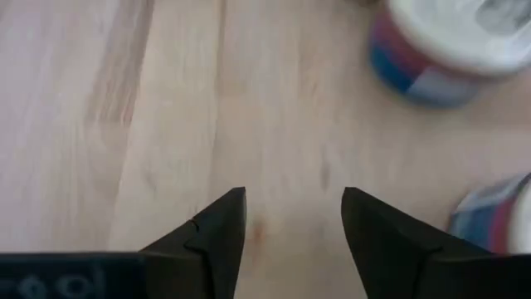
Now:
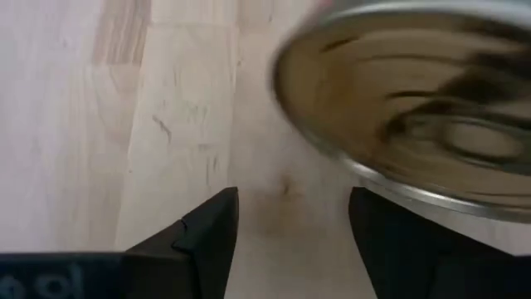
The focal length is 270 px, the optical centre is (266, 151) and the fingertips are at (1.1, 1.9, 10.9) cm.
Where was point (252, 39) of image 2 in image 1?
[228, 101]
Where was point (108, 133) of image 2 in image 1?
[97, 185]
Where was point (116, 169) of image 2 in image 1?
[104, 217]
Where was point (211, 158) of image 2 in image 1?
[193, 206]
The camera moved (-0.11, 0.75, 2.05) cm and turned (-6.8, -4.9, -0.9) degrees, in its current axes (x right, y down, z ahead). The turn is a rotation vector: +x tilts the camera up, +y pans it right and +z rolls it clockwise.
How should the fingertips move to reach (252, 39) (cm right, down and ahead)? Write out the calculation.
Match in image 1: (228, 101)
Lens distortion: small
With the camera's turn undone = (228, 101) rotated by (6.8, 4.9, 0.9) degrees = (252, 67)
Disparity in y = 67 − 39 = 28 px
Pixels from centre = 67 − 151 = -84 px
Depth = (focal length × move down − pixels from centre × move ahead) / disparity = (270 × 0.75 − (-84) × 2.05) / 28 = (202.5 − (-172.2)) / 28 = 374.7 / 28 = 13.4 cm
Right of the camera = (x − centre x) × depth / focal length = (252 − 266) × 13.4 / 270 = -0.7 cm
Down from the camera = (y − centre y) × depth / focal length = (39 − 151) × 13.4 / 270 = -5.6 cm
From the fingertips = (right, down, depth) − fingertips = (-0.7, -5.6, 13.4) − (1.1, 1.9, 10.9) = (-1.8, -7.5, 2.5) cm
Between the fingers? no
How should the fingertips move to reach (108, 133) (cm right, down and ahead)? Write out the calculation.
Match in image 1: (97, 185)
Lens distortion: small
With the camera's turn undone = (97, 185) rotated by (6.8, 4.9, 0.9) degrees = (128, 150)
Disparity in x = 128 − 108 = 20 px
Pixels from centre = 128 − 266 = -138 px
Depth = (focal length × move right − pixels from centre × move ahead) / disparity = (270 × (-0.11) − (-138) × 2.05) / 20 = (-29.7 − (-282.9)) / 20 = 253.2 / 20 = 12.7 cm
Right of the camera = (x − centre x) × depth / focal length = (108 − 266) × 12.7 / 270 = -7.4 cm
Down from the camera = (y − centre y) × depth / focal length = (133 − 151) × 12.7 / 270 = -0.8 cm
From the fingertips = (right, down, depth) − fingertips = (-7.4, -0.8, 12.7) − (1.1, 1.9, 10.9) = (-8.5, -2.7, 1.8) cm
Between the fingers? no
